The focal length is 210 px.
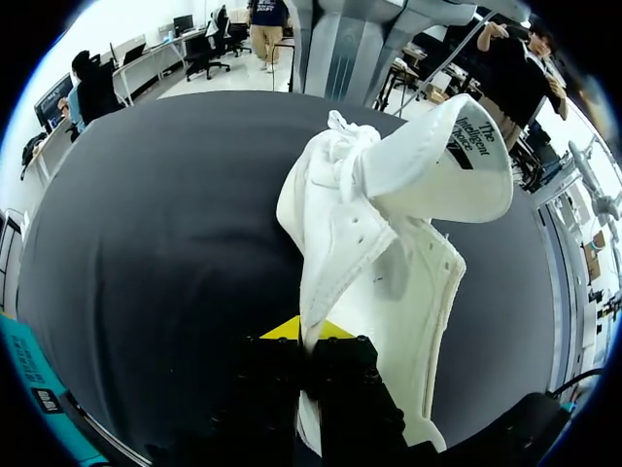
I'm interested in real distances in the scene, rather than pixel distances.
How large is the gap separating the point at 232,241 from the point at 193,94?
1.353 ft

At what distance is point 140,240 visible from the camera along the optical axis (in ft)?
0.60

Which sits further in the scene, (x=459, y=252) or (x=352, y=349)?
(x=459, y=252)

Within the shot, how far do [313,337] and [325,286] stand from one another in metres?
0.03

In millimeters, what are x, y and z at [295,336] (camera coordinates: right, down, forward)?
(-7, 48, 93)

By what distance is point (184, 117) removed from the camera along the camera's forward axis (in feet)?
0.95

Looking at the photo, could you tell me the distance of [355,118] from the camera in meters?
0.33

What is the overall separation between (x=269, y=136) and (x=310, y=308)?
26.3cm

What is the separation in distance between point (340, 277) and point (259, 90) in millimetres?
433

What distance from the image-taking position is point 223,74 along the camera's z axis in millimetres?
1996

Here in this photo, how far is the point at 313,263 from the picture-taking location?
0.11 meters

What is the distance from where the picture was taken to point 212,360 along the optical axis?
14.6 centimetres

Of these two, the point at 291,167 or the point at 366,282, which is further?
the point at 291,167

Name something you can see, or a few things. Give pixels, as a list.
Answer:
- tongue (447,166)

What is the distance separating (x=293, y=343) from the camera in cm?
8.2

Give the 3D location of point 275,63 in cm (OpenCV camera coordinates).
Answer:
(-52.6, -270.8, 229.8)

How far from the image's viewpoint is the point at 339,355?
0.08 meters

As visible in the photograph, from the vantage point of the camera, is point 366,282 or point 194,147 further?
point 194,147
